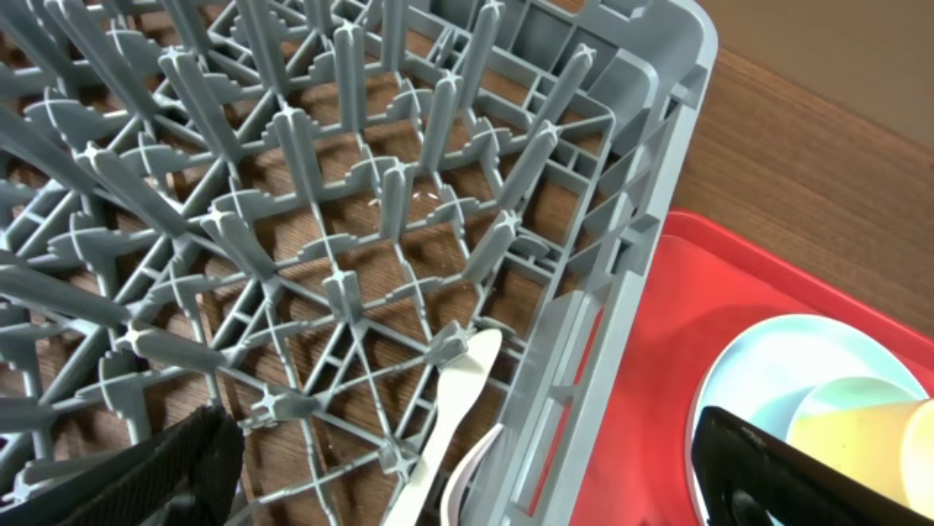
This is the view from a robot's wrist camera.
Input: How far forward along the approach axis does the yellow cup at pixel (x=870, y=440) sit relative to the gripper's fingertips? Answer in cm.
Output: 9.4 cm
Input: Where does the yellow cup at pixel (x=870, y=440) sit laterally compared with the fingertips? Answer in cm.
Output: 19.2 cm to the right
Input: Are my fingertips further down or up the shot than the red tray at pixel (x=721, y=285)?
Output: Down
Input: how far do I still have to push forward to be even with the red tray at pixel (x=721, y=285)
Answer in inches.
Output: 8.4 in
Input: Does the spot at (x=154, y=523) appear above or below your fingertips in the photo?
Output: Below
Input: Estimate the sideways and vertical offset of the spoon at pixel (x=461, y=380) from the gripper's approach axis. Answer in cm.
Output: 0.3 cm to the left, then 8.3 cm down
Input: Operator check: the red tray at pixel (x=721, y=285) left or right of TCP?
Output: Right
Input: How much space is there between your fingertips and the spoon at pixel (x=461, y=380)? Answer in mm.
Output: 142 mm
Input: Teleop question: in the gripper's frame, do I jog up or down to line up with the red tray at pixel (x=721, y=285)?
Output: Down
